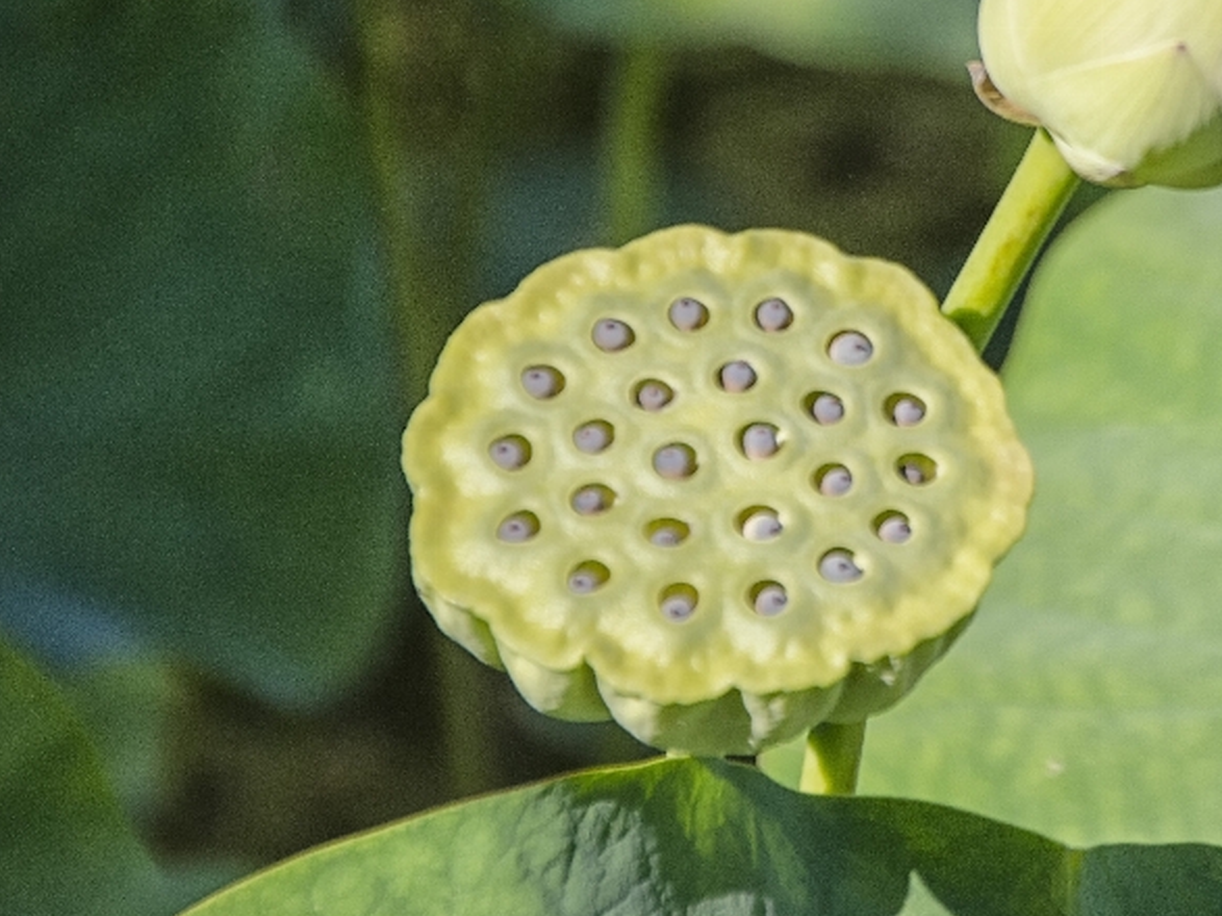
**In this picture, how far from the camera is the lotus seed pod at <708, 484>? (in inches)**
17.6 inches

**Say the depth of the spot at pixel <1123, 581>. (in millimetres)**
641 millimetres

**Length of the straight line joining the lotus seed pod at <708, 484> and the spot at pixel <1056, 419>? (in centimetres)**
23.6 centimetres

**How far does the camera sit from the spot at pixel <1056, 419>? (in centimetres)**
67.3 centimetres

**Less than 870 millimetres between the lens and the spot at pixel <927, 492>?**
yes

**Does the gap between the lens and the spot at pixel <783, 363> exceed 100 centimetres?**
no

